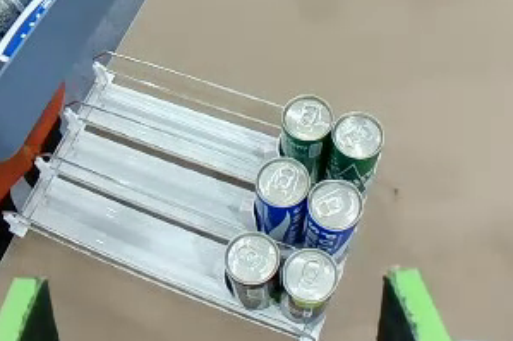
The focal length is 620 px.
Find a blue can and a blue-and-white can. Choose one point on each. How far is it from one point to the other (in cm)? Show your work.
Blue can: pixel (282, 184), depth: about 56.9 cm
Blue-and-white can: pixel (337, 204), depth: about 55.6 cm
Offset across the image: about 5.3 cm
Depth offset = 56.9 - 55.6 = 1.3 cm
Distance = sqrt(offset across the image^2 + depth offset^2) = sqrt(5.3^2 + 1.3^2) = 5.5 cm
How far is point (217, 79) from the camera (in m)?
0.805
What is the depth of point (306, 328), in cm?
61.6
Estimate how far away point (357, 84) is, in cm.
78.8
